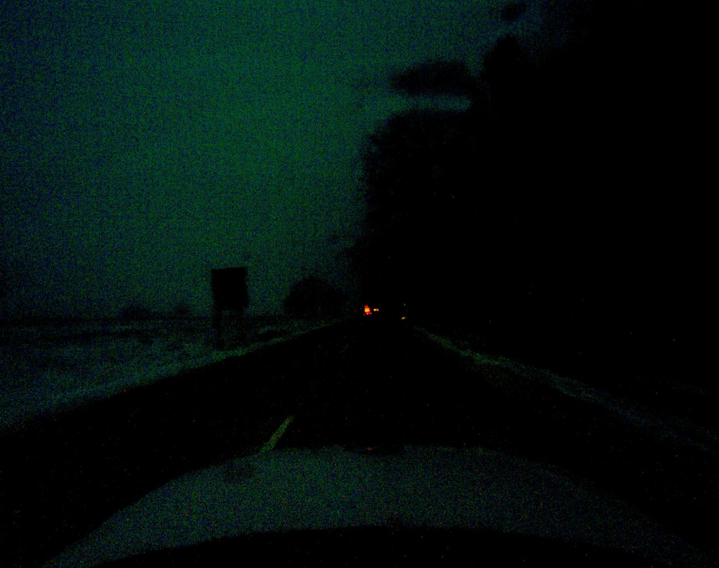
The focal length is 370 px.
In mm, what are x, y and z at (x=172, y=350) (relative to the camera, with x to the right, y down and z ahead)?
(-7745, 2790, 15427)

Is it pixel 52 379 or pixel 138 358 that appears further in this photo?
pixel 138 358

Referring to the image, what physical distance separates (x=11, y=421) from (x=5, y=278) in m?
12.3

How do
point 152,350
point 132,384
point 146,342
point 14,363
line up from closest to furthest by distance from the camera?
point 132,384 < point 14,363 < point 152,350 < point 146,342

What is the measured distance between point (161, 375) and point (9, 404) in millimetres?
2650

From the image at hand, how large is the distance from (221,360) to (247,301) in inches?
265

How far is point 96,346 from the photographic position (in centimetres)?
1668

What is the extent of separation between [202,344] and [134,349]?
2.83 meters

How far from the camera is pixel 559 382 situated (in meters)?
6.95

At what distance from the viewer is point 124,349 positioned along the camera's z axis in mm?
15334

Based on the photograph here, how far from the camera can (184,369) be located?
9.56m

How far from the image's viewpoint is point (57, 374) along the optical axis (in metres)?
9.92

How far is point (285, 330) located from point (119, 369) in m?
22.9

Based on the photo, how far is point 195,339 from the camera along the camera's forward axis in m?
20.9

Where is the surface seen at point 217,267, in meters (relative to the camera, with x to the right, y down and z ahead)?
(-6.86, -0.71, 18.21)

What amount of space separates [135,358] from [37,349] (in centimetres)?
507

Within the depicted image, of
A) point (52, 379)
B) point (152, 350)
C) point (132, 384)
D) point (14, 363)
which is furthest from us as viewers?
point (152, 350)

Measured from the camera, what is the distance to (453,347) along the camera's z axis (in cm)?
1313

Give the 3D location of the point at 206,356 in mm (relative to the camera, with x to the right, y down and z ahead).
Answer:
(-5594, 2680, 13565)

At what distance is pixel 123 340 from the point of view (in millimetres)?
19664

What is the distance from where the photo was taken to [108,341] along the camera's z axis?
18.9m

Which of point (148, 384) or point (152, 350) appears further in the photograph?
point (152, 350)

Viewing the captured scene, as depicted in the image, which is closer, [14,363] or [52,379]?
[52,379]
